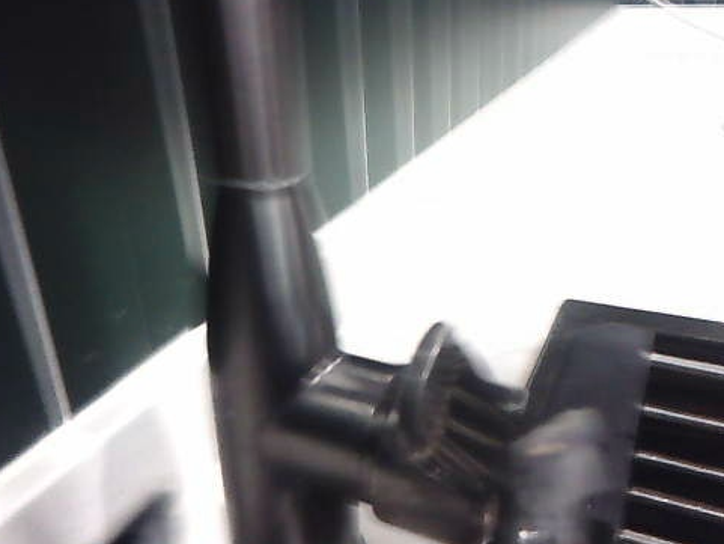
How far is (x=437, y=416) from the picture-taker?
168 mm

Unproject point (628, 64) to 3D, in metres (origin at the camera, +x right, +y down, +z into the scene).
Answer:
(0.436, -0.340, 1.086)

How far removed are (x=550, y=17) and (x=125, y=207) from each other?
0.698 metres

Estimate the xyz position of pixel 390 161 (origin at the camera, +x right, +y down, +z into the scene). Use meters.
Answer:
(0.019, -0.073, 0.447)

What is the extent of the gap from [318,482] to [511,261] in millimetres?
312

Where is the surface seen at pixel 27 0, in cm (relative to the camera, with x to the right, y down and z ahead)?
(-9.3, -7.6, 19.6)

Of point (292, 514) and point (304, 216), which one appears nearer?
point (304, 216)

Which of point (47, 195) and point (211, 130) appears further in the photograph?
point (47, 195)

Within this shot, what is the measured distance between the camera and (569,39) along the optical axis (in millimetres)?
927

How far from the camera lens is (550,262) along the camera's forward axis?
46.8 centimetres

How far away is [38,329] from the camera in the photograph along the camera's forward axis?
0.218 meters

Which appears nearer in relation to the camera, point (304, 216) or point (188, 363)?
point (304, 216)

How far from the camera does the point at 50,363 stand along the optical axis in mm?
224

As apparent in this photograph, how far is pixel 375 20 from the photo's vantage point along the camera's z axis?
1.299 ft

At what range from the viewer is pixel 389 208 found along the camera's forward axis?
0.433 meters

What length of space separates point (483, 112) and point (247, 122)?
0.496 m

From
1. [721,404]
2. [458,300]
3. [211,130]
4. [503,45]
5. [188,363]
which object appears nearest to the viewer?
[211,130]

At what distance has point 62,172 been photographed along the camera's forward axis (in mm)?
216

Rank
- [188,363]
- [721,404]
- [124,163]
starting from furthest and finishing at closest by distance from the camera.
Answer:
[721,404] → [188,363] → [124,163]

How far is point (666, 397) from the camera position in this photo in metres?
0.362

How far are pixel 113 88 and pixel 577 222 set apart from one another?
0.398 metres

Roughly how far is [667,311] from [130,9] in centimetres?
32.5

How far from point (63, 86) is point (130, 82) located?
2.7 centimetres
